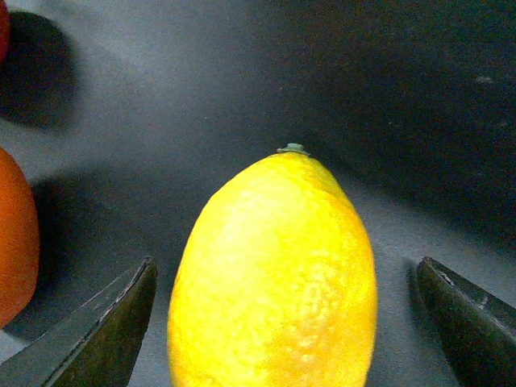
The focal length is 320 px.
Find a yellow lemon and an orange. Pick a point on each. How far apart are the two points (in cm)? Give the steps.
Yellow lemon: at (274, 274), depth ≈ 6.8 cm
Orange: at (12, 234), depth ≈ 10.9 cm
Offset across the image ≈ 8.8 cm
Depth offset = 10.9 − 6.8 = 4.1 cm
Distance = √(offset across the image² + depth offset²) = √(8.8² + 4.1²) = 9.7 cm
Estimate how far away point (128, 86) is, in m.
0.149
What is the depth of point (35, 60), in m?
0.166
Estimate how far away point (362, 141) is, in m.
0.119
